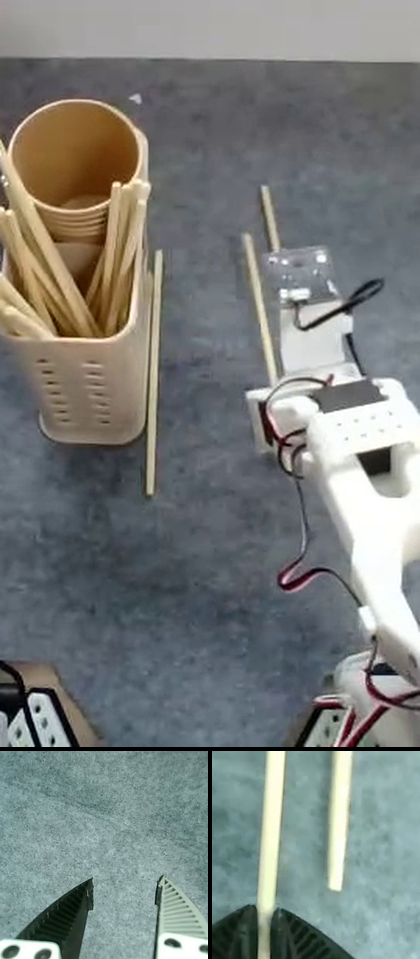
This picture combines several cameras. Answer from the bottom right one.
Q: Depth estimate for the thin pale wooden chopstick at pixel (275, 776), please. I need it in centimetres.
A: 13.5 centimetres
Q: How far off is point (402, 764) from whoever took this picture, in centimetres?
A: 13.8 centimetres
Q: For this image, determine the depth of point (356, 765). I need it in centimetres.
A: 13.7 centimetres
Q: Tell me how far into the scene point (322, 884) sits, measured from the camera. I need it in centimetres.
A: 13.9 centimetres
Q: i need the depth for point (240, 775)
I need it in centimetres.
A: 13.5 centimetres
